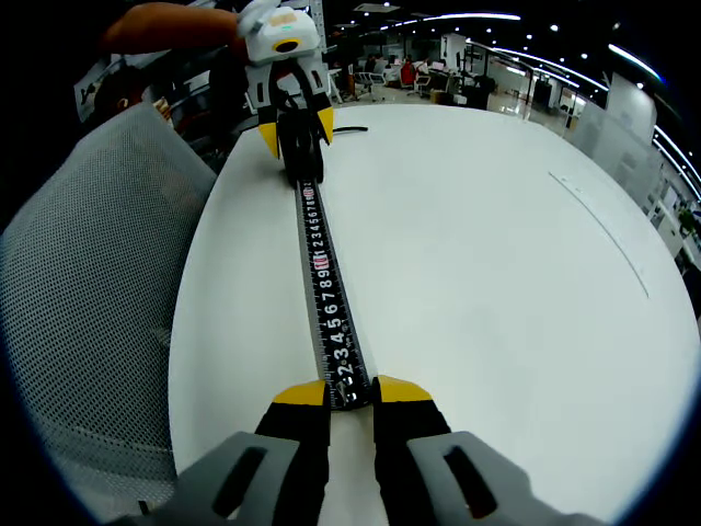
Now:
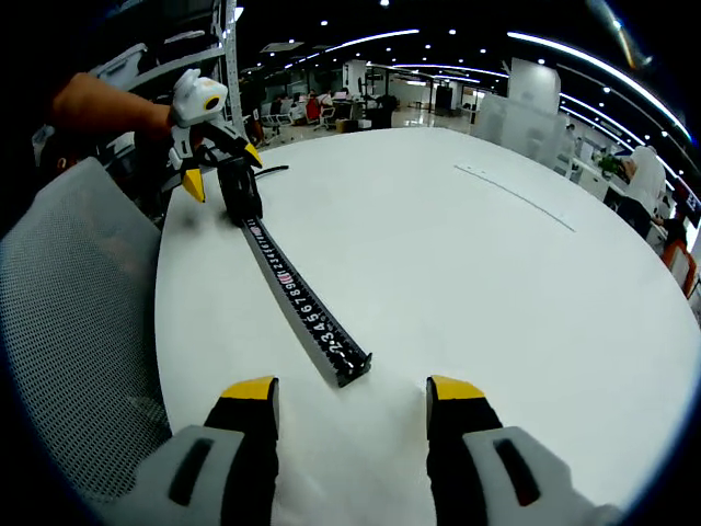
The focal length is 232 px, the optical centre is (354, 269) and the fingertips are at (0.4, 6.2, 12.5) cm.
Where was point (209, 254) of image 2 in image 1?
[254, 213]
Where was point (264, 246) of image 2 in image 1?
[312, 214]
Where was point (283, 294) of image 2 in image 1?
[311, 282]
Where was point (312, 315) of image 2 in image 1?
[335, 319]
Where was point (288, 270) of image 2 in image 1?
[328, 251]
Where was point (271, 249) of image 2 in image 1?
[318, 219]
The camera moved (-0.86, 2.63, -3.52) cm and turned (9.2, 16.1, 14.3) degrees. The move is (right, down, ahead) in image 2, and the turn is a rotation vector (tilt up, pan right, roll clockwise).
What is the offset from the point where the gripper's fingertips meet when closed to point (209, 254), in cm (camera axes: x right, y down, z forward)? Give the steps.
In image 1: (254, 213)
Lens distortion: too large to triangulate
Depth by eye ≈ 23.6 cm
Right of the camera ≈ -17.2 cm
Down from the camera ≈ -1.8 cm
Offset = (right, down, depth) - fingertips = (-17.2, -1.8, 23.6) - (0.4, 6.2, 12.5) = (-17.6, -8.0, 11.1) cm
Between the fingers? no
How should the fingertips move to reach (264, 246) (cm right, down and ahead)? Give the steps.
In image 1: (312, 214)
Lens distortion: too large to triangulate
Depth by eye ≈ 22.9 cm
Right of the camera ≈ -9.4 cm
Down from the camera ≈ -2.5 cm
Offset = (right, down, depth) - fingertips = (-9.4, -2.5, 22.9) - (0.4, 6.2, 12.5) = (-9.8, -8.7, 10.4) cm
Between the fingers? no
